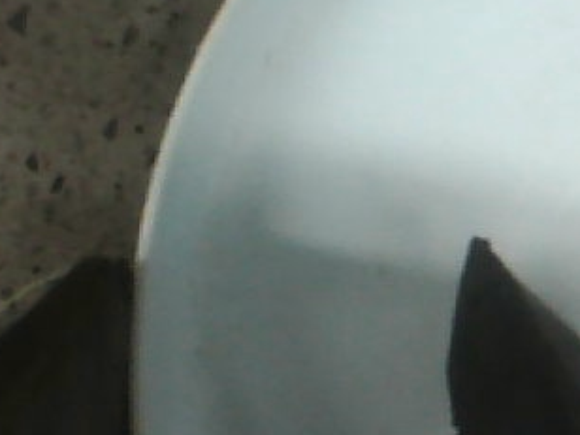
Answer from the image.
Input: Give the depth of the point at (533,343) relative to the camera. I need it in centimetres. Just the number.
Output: 10.4
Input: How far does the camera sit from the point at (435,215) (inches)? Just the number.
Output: 5.9
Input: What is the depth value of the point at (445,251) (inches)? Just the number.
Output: 5.9
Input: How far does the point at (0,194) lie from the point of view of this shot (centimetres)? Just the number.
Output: 13.8
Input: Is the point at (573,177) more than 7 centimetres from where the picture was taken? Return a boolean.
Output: true
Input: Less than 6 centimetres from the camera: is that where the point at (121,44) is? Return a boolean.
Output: false
